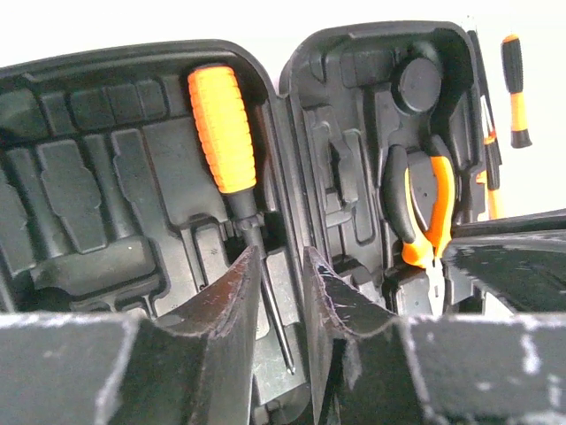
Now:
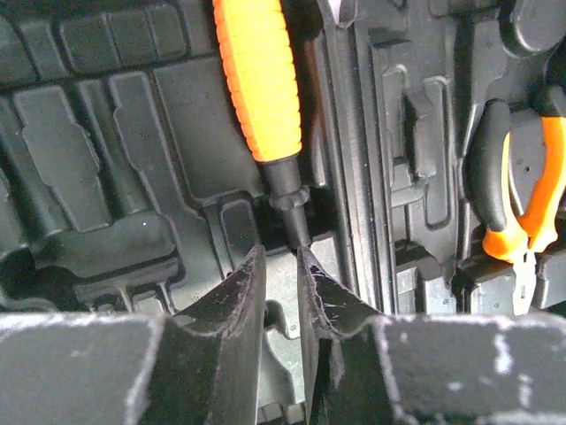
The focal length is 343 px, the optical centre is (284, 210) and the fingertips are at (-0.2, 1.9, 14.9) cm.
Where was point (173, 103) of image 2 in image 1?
[158, 151]
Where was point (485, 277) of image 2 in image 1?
[405, 280]
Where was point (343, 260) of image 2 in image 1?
[293, 270]
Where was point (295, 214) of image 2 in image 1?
[254, 233]
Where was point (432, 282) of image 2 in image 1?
[364, 286]
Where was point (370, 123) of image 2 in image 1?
[305, 163]
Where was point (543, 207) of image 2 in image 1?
[441, 223]
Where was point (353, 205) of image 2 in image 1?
[297, 225]
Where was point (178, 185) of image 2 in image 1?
[161, 213]
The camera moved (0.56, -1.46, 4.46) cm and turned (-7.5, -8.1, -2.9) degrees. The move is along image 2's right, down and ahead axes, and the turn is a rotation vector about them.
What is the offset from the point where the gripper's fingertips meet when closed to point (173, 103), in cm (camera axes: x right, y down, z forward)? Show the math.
Same point in image 1: (158, 151)
Lens distortion: small
With the camera's turn undone = (158, 151) rotated by (7.5, 8.1, 2.9) degrees = (212, 102)
Parallax in x = 212 - 173 = 39 px
Pixels from centre = 212 - 284 = -72 px
Depth = (focal length × move right - pixels from centre × move ahead) / parallax = (343 × 0.56 - (-72) × 4.46) / 39 = (192.08 - (-321.12)) / 39 = 513.2 / 39 = 13.2 cm
Right of the camera = (x - centre x) × depth / focal length = (173 - 284) × 13.2 / 343 = -4.3 cm
Down from the camera = (y - centre y) × depth / focal length = (103 - 210) × 13.2 / 343 = -4.1 cm
Offset = (right, down, depth) - fingertips = (-4.3, -4.1, 13.2) - (-0.2, 1.9, 14.9) = (-4.1, -6.0, -1.7) cm
Would closing now pinch that exact spot? no
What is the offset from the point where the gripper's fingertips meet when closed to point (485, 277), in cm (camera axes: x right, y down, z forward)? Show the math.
Same point in image 1: (405, 280)
Lens distortion: small
With the camera's turn undone = (405, 280) rotated by (7.5, 8.1, 2.9) degrees = (457, 245)
Parallax in y = 245 - 277 = -32 px
Pixels from centre = 245 - 210 = 35 px
Depth = (focal length × move down - pixels from centre × move ahead) / parallax = (343 × (-1.46) - 35 × 4.46) / (-32) = (-500.78 - 156.1) / (-32) = -656.88 / (-32) = 20.5 cm
Right of the camera = (x - centre x) × depth / focal length = (485 - 284) × 20.5 / 343 = 12.0 cm
Down from the camera = (y - centre y) × depth / focal length = (277 - 210) × 20.5 / 343 = 4.0 cm
Offset = (right, down, depth) - fingertips = (12.0, 4.0, 20.5) - (-0.2, 1.9, 14.9) = (12.2, 2.1, 5.6) cm
Would closing now pinch that exact spot? no
